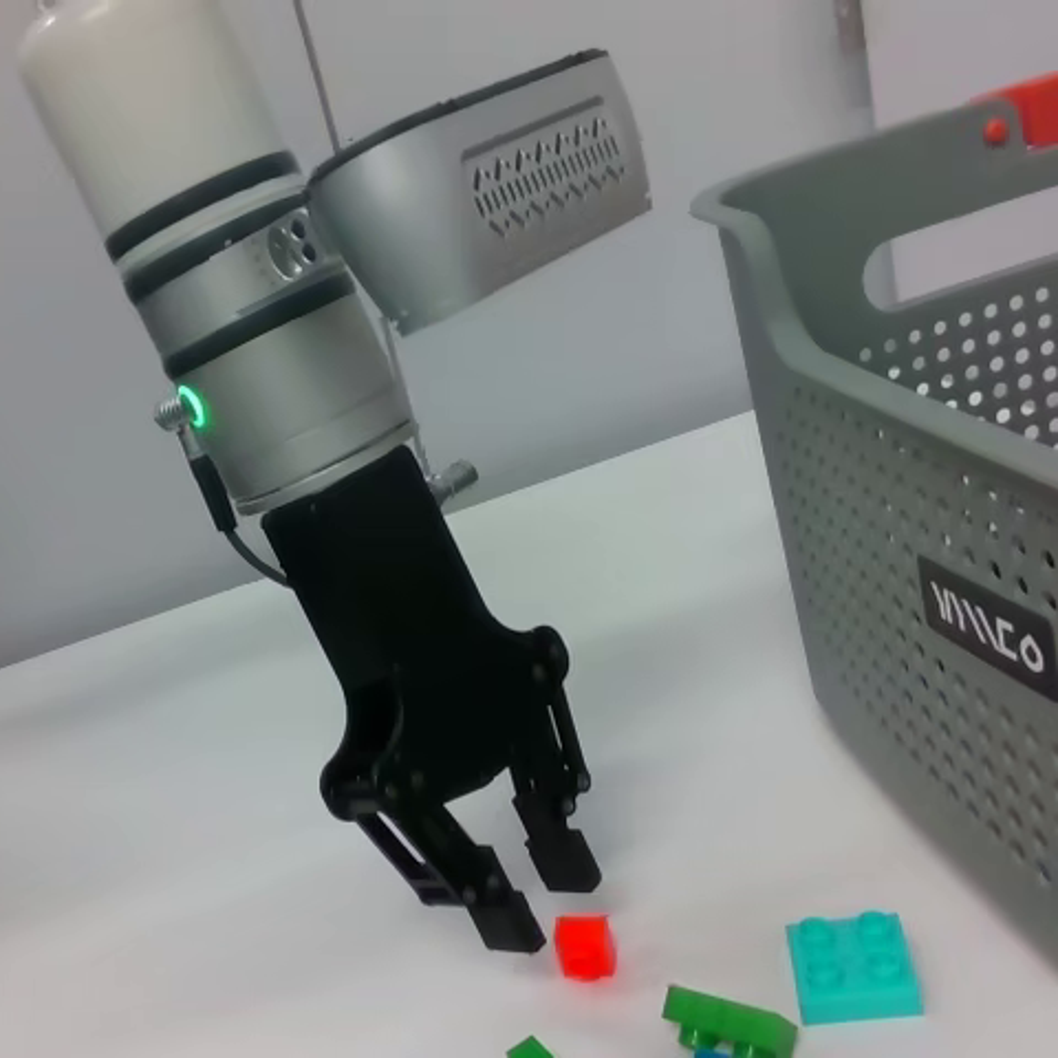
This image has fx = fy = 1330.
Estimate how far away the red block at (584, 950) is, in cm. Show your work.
True span ≈ 1.8 cm
Edges: (583, 919), (586, 980)
Span in the image = √((586 − 583)² + (980 − 919)²) = 61 px
Distance from the camera = focal length × true span ÷ span in the image = 1330 × 1.8 ÷ 61 = 39.2 cm
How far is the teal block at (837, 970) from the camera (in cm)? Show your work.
True span ≈ 3.0 cm
Edges: (797, 976), (911, 960)
Span in the image = √((911 − 797)² + (976 − 960)²) = 115 px
Distance from the camera = focal length × true span ÷ span in the image = 1330 × 3.0 ÷ 115 = 34.7 cm
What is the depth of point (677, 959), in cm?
40.6
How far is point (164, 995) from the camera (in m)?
0.46
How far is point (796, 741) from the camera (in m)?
0.49
